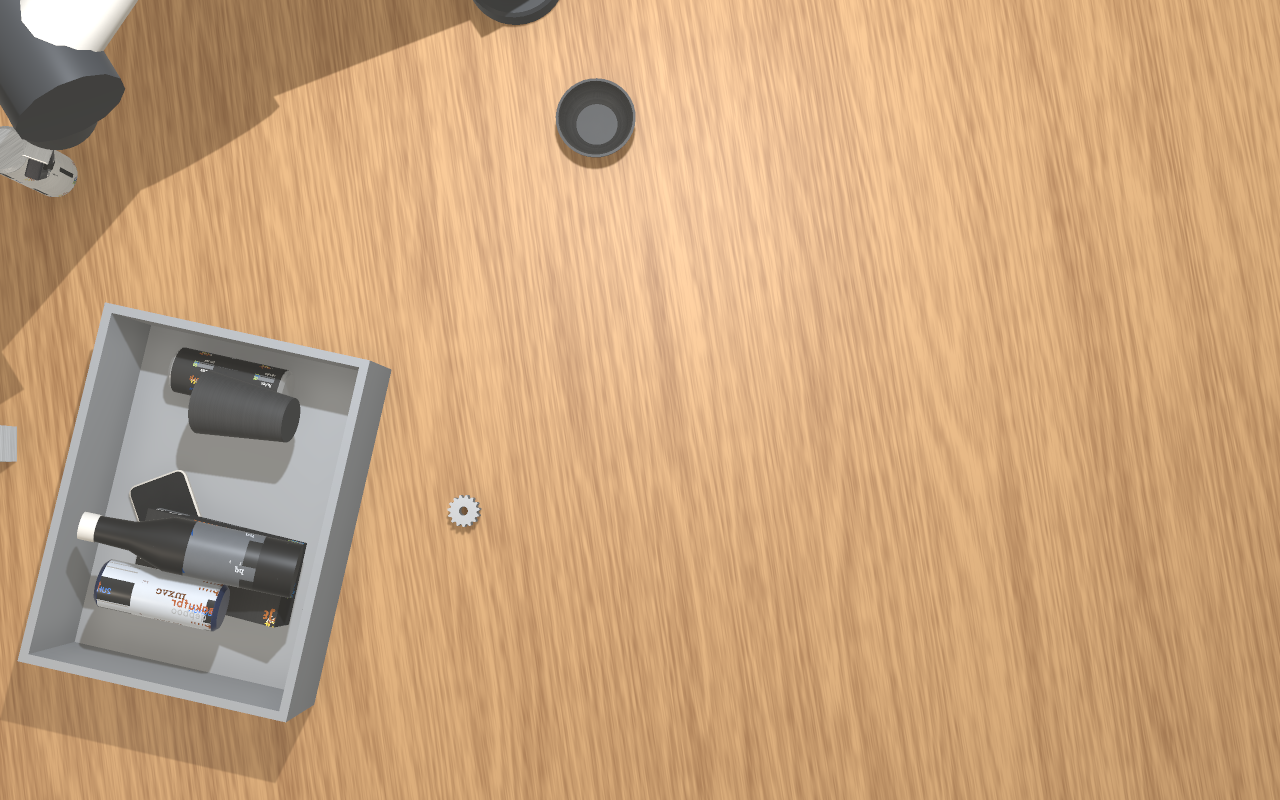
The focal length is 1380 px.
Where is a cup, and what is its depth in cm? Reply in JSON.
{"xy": [241, 410], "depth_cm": 150.6}
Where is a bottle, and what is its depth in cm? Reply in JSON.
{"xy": [202, 551], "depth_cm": 147.1}
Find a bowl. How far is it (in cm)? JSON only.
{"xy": [595, 117], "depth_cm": 163.5}
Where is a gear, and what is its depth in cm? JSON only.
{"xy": [458, 508], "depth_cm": 159.5}
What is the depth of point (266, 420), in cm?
150.5
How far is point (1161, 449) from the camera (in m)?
1.603
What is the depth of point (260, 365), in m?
1.589
